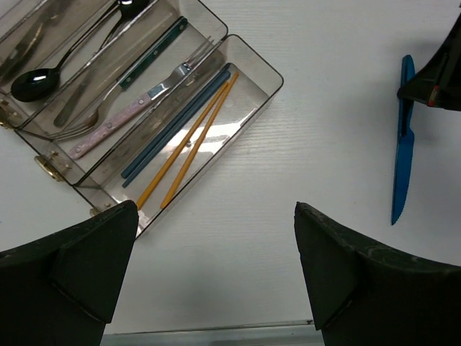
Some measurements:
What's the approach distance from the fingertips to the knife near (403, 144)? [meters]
Approximately 0.171 m

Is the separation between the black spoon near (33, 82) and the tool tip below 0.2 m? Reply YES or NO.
NO

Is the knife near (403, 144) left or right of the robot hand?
Right

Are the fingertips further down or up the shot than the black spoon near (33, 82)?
Down

